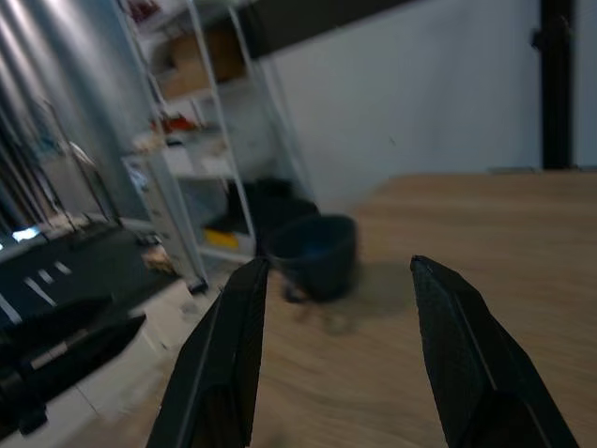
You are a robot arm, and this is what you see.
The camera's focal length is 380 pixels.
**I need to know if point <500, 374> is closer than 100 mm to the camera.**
yes

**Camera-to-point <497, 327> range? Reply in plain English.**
Point <497, 327> sits about 75 mm away.

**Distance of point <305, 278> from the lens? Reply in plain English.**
Its depth is about 356 mm.

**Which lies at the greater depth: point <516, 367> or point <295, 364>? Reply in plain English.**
point <295, 364>

